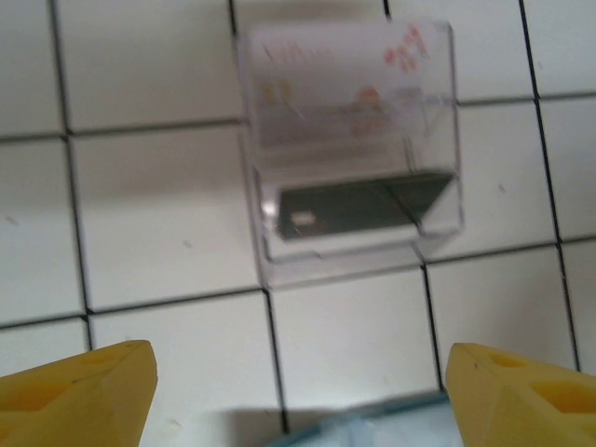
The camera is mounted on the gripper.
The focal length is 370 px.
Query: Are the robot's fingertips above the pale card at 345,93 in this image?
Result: No.
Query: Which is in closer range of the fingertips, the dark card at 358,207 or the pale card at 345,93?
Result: The dark card.
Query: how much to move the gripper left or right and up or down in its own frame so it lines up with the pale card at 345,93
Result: Right by 0.022 m; up by 0.050 m.
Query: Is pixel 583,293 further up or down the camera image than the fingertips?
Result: Up.
